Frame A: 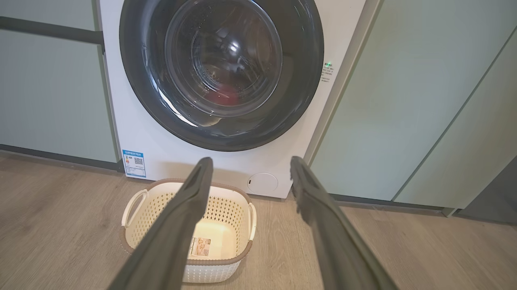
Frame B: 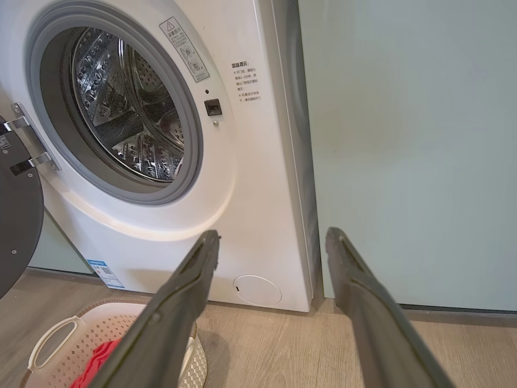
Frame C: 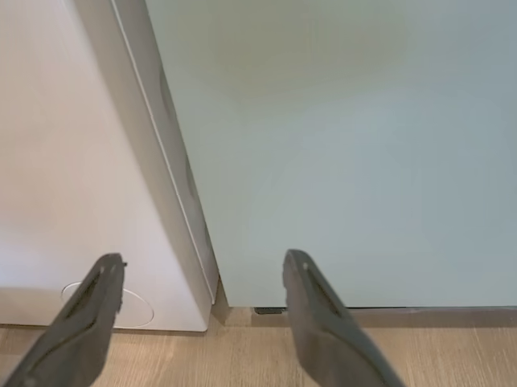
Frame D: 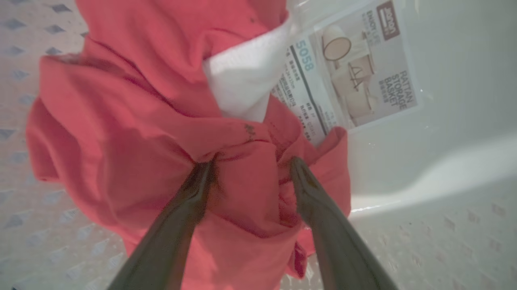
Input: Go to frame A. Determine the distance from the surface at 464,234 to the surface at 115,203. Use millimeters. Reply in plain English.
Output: They're about 1460 mm apart.
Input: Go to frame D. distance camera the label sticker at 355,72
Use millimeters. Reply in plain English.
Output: 112 mm, roughly.
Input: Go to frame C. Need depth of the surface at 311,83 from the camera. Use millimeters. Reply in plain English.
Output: Approximately 246 mm.
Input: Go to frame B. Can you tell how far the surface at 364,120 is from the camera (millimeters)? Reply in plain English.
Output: Somewhere near 328 mm.
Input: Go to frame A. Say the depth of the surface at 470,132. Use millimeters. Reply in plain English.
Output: 659 mm or so.
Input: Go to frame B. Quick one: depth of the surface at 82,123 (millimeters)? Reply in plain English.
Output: Looks like 562 mm.
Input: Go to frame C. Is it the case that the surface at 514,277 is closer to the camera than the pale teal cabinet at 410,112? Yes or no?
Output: No.
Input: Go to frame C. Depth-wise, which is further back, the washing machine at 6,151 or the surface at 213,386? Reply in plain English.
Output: Looks like the surface at 213,386.
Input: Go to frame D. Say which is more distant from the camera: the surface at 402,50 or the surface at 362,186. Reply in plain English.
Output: The surface at 362,186 is further away.
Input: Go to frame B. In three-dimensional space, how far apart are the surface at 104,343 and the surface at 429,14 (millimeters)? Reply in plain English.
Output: About 809 mm.
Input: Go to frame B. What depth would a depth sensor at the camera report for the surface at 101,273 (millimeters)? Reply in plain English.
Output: The surface at 101,273 sits about 750 mm away.
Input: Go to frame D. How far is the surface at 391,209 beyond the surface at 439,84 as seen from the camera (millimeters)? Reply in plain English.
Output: That's about 36 mm.
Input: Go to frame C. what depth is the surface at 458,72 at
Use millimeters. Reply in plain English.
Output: 243 mm.
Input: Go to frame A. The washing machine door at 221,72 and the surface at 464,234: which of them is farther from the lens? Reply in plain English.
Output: I'd go with the surface at 464,234.
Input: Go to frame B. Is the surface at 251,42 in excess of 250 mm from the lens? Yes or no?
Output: Yes.
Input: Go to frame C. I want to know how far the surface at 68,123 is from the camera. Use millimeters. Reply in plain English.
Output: Maybe 259 mm.
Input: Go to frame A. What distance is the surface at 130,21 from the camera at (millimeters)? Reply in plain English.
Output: Close to 441 mm.
